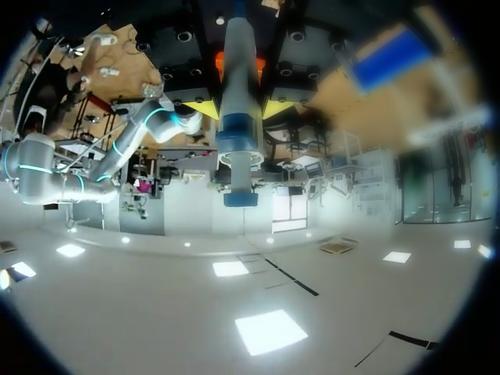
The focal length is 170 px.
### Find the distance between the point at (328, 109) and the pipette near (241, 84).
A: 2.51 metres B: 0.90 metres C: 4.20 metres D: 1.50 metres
A

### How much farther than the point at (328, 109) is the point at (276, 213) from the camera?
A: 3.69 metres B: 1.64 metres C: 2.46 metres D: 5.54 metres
A

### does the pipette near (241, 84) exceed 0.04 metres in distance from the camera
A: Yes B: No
A

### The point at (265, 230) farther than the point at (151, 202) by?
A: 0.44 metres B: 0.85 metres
B

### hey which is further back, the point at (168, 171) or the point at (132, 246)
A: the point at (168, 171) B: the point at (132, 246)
A

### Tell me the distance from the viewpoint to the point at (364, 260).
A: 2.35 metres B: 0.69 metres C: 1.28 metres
A

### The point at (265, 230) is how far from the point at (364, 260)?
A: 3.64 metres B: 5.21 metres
A

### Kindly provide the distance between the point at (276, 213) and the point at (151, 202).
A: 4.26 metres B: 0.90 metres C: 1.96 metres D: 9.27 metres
A

